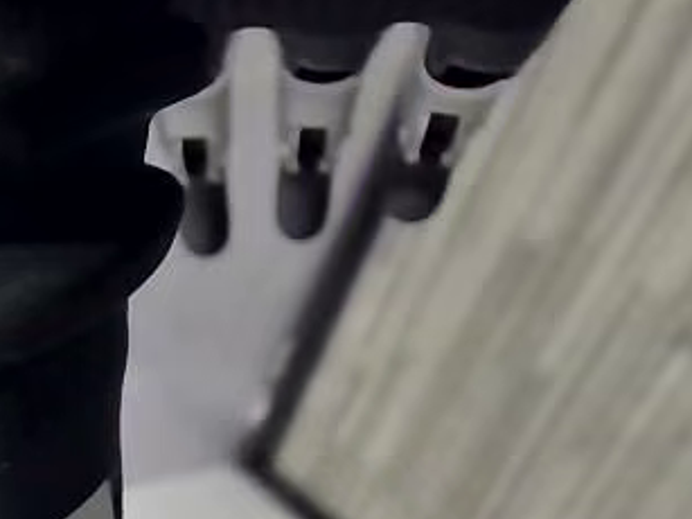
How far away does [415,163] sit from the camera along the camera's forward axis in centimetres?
19.1

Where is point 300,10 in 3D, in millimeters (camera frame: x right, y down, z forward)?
(-6, -31, 86)

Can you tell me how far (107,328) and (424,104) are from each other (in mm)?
115

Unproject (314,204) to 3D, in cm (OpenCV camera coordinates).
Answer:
(-0.9, -1.5, 19.0)

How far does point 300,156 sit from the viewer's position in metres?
0.172

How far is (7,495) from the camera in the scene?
0.058m

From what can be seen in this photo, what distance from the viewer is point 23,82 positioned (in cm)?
4.9

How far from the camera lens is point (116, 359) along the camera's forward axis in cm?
6.8

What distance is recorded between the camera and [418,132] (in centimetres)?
17.8

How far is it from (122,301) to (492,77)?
0.097 meters

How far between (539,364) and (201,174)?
1.939ft

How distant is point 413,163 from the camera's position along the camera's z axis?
0.191 metres

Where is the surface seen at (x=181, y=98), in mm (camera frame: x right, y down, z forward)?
(-16, -16, 66)

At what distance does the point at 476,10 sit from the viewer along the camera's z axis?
3.88 inches

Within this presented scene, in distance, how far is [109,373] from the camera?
0.217 feet
